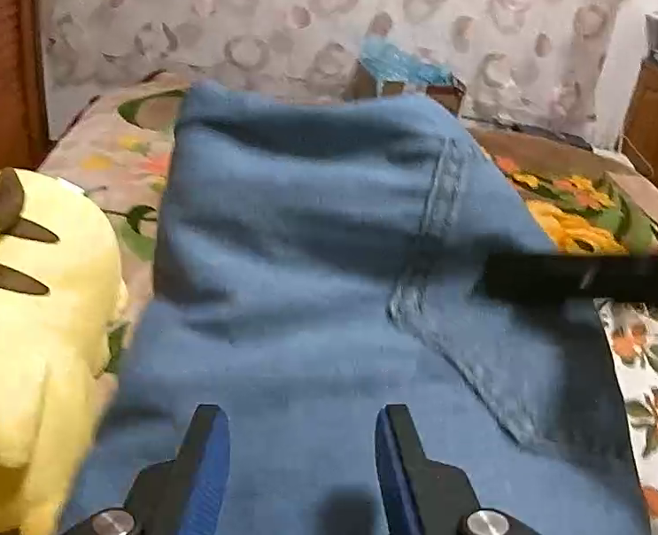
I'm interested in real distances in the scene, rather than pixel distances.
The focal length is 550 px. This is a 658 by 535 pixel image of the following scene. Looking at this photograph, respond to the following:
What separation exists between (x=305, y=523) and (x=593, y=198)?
122.2cm

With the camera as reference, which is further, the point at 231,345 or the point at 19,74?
the point at 19,74

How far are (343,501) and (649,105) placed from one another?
224.7 cm

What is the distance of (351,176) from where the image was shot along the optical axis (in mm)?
180

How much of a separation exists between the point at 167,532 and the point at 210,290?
3.81 inches

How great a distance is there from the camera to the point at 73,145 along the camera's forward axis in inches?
34.54

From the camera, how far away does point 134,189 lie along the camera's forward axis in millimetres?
794

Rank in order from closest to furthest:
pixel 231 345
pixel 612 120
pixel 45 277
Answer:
pixel 231 345 < pixel 45 277 < pixel 612 120

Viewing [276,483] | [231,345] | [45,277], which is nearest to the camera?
[276,483]

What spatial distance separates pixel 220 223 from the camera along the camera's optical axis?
17.6 centimetres

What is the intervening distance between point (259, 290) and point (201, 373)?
3.0cm

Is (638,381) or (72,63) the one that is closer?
(638,381)

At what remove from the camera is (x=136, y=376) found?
0.487ft

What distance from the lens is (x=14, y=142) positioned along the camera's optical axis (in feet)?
2.887

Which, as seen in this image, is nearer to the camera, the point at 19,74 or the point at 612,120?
the point at 19,74

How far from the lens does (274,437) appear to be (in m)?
0.135

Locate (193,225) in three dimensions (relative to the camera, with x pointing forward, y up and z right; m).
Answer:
(0.178, 0.014, -0.044)

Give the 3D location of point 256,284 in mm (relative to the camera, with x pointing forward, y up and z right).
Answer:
(163, -5, -22)

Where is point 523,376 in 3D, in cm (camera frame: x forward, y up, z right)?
(15.3, -3.2, 5.8)

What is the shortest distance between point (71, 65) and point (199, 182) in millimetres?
1951

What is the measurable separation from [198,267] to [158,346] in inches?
1.10

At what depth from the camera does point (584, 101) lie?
1908 millimetres

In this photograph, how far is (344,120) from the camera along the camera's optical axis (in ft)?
0.626
